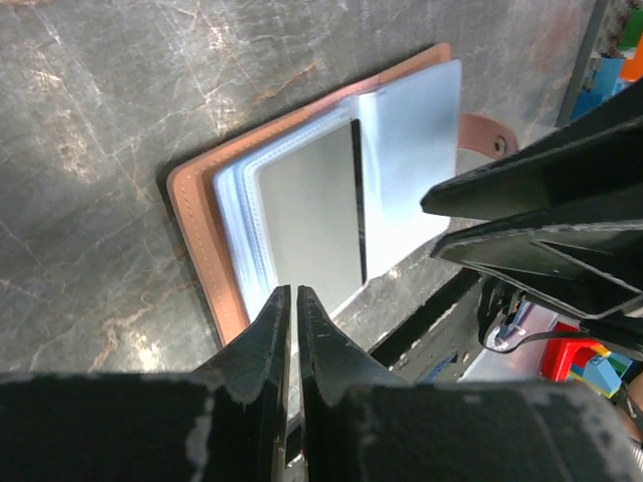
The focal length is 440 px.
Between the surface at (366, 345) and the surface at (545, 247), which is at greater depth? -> I think the surface at (366, 345).
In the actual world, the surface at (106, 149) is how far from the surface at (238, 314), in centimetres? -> Somewhere around 7.6 cm.
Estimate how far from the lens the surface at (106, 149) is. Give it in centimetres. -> Approximately 11.2 cm.
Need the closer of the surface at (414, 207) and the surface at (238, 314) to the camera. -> Going with the surface at (238, 314).
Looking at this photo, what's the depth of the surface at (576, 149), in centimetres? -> About 17.1 cm.
